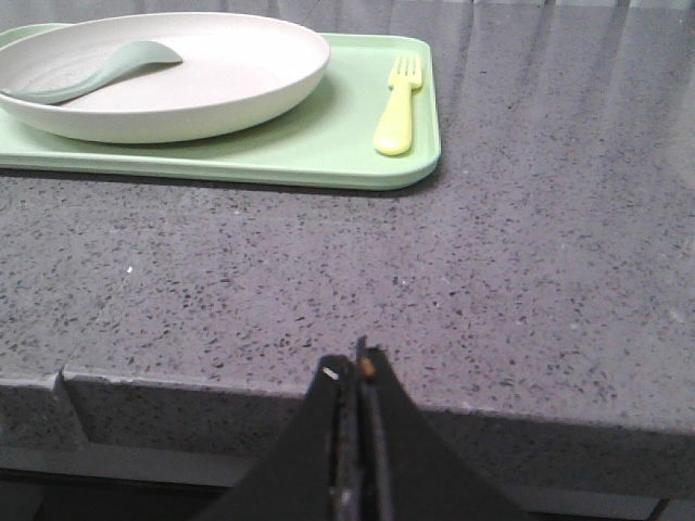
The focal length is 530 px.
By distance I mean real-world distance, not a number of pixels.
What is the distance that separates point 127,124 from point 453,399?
217mm

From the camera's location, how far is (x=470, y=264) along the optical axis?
9.14 inches

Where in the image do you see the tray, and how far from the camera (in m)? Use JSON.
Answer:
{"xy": [326, 151], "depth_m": 0.318}

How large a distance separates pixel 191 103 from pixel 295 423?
1.079ft

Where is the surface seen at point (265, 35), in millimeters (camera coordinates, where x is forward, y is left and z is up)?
(447, 65, 177)

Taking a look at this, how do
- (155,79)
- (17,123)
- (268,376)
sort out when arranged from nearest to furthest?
(268,376), (17,123), (155,79)

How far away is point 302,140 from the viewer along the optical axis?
13.01 inches

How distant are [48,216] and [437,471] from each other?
0.823ft

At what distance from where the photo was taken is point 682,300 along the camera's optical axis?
0.215 metres

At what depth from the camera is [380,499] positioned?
0.065 m

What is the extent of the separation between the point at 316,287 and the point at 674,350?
0.134 m

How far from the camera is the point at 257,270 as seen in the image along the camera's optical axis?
0.227 m

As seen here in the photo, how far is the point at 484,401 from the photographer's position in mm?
174

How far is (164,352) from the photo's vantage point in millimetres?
189

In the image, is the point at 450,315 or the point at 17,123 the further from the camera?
the point at 17,123

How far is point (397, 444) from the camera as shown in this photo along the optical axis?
0.255ft

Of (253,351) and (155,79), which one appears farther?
(155,79)

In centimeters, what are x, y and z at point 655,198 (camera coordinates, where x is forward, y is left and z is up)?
(27.9, -16.1, 2.6)
